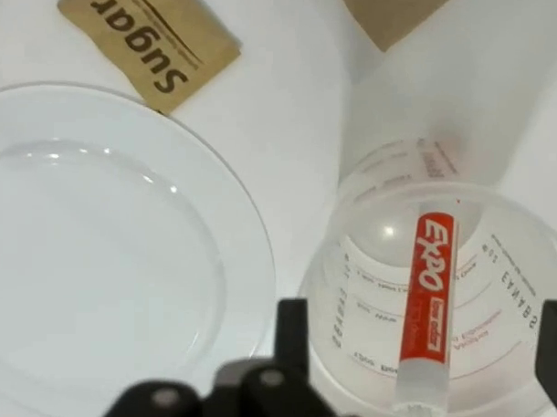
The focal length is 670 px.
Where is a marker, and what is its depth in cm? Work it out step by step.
Location: (428, 292)
Endpoints: (406, 312), (449, 317)
Span in the image = sqrt((449 - 406)^2 + (317 - 312)^2) = 43 px
Actual span ≈ 1.5 cm
Depth = focal length * actual span / span in the image = 670 * 1.5 / 43 = 23.4 cm
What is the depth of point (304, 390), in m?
0.12
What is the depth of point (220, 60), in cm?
28.0
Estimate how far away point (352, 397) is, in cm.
23.3
